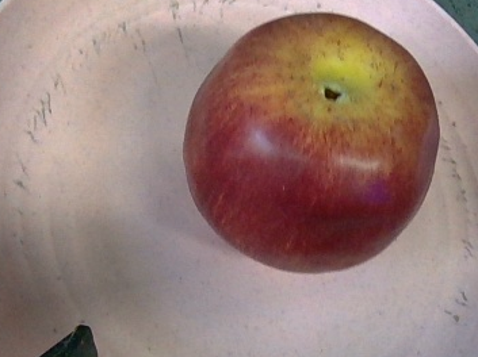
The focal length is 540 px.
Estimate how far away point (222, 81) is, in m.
0.15
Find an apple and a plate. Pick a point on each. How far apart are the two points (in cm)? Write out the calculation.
Apple: pixel (308, 141), depth ≈ 14.2 cm
Plate: pixel (72, 176), depth ≈ 19.1 cm
Difference across the image ≈ 7.9 cm
Depth difference = 19.1 − 14.2 = 4.9 cm
Total distance = √(difference across the image² + depth difference²) = √(7.9² + 4.9²) = 9.3 cm
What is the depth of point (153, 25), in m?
0.22
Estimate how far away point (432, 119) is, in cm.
15.9
